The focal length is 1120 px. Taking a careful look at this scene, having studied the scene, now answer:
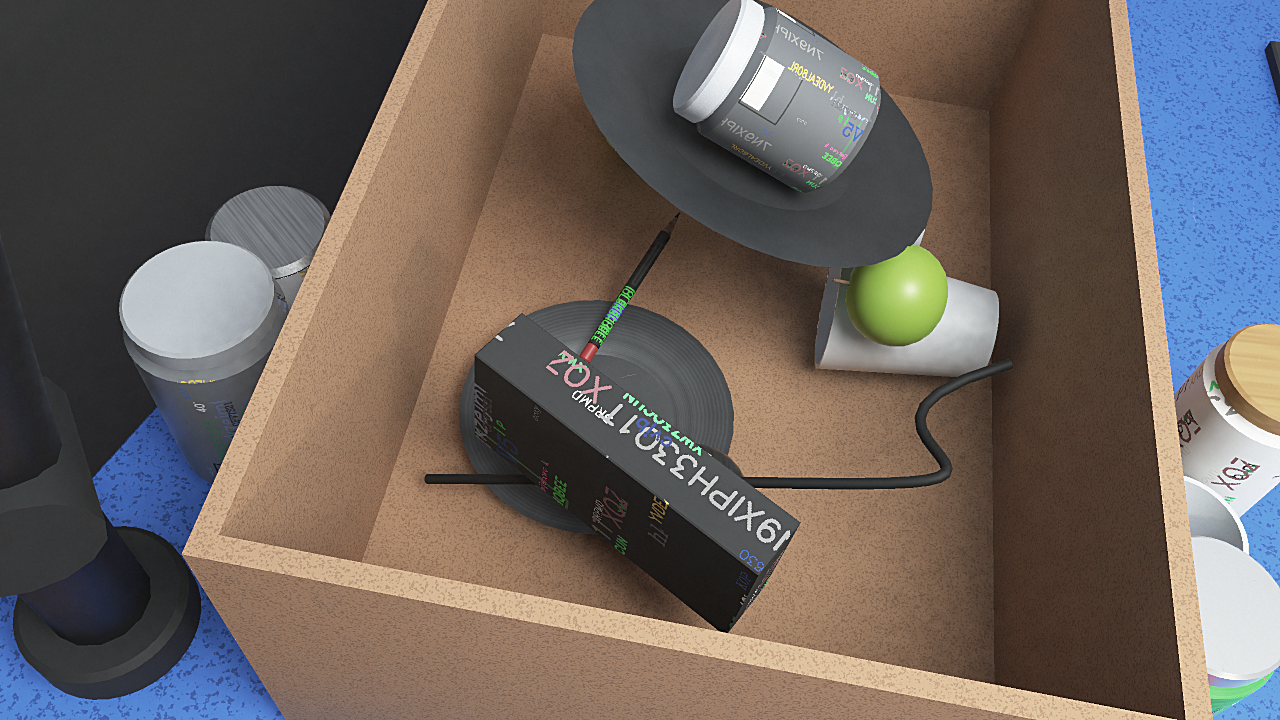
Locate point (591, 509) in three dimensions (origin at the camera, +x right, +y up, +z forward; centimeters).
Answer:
(-2.6, -8.0, 59.8)

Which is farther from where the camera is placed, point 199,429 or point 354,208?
point 199,429

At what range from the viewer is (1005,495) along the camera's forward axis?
698 millimetres

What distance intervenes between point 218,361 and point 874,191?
394 mm

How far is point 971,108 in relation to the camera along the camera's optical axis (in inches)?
36.71

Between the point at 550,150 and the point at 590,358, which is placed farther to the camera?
the point at 550,150

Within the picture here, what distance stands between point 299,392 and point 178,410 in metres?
0.150

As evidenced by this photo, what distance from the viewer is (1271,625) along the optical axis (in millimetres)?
531

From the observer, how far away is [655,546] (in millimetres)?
576

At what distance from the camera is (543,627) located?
432 millimetres

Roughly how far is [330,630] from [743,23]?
36.6cm

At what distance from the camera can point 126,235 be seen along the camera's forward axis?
0.910 metres

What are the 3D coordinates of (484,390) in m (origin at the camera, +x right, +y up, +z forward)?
(-0.082, -0.016, 0.589)

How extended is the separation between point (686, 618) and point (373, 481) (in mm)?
202

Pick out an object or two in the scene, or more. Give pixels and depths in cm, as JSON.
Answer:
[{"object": "box", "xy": [627, 473], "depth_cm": 54.2}]

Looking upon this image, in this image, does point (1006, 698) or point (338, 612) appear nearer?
point (1006, 698)

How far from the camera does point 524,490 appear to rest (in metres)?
0.689

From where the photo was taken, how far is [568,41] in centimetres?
94.4
